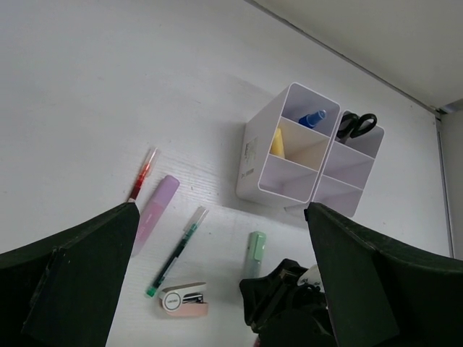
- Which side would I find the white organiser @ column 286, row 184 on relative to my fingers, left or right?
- Right.
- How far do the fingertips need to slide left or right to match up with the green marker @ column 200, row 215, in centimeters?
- Left by 4.4 centimeters.
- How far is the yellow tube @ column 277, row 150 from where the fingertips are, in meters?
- 0.289 meters.
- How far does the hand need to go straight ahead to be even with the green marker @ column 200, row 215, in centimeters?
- 14.3 centimeters.
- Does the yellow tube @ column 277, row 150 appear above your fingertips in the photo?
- Yes.
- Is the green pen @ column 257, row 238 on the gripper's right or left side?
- Right.
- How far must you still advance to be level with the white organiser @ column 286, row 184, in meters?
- 0.217 meters.
